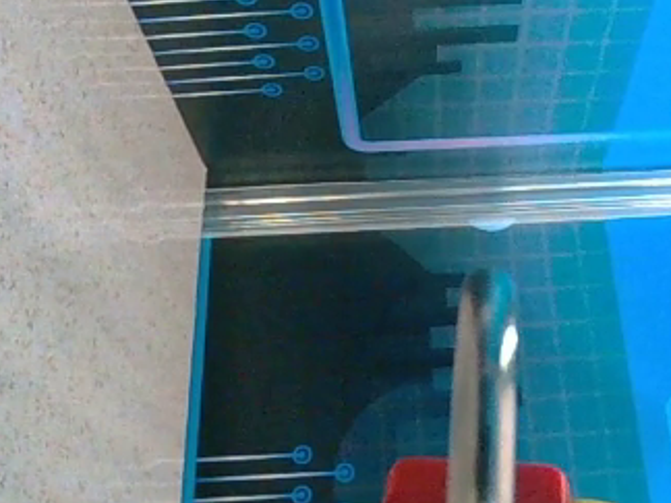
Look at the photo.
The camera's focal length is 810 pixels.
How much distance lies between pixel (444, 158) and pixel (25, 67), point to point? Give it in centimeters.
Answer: Approximately 44.8 centimeters.
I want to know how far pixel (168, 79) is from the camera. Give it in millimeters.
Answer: Approximately 706 millimeters.
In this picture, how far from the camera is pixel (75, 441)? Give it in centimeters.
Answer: Approximately 49.1 centimeters.
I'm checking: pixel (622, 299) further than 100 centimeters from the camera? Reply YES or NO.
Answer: NO.
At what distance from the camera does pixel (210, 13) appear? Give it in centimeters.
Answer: Approximately 63.6 centimeters.
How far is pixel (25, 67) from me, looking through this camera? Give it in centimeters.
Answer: Approximately 45.2 centimeters.
